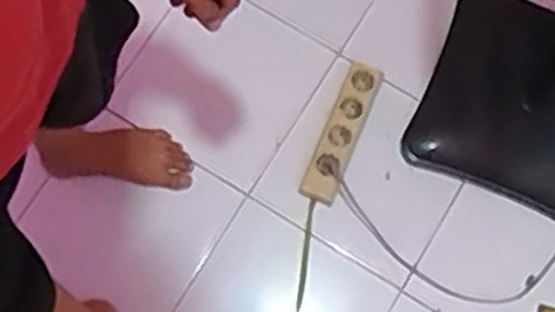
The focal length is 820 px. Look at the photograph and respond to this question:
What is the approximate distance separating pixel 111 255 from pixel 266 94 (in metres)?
0.366

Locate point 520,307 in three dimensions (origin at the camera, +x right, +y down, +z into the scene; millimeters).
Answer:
(385, 241, 1297)

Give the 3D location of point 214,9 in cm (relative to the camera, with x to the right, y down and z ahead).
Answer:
(-5.8, -13.4, 74.6)

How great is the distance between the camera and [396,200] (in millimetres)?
1357

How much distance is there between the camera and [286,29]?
54.99 inches

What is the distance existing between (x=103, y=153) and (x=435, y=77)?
0.576 m

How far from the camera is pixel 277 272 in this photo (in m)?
1.328

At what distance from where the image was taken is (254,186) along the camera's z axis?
135.8cm

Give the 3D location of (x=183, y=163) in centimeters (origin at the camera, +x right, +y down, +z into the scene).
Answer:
(-15.4, 1.2, 135.3)

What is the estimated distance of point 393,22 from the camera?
1.424 meters

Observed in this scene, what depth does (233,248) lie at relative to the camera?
1337 millimetres

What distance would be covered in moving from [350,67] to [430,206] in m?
0.267

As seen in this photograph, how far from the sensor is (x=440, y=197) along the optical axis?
4.450 feet

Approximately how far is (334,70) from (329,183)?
0.648ft

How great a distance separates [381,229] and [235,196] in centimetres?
24.5

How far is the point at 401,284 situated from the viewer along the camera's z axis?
1311 millimetres

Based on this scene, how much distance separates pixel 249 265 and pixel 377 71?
386 mm

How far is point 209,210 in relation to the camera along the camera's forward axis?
1.349 metres
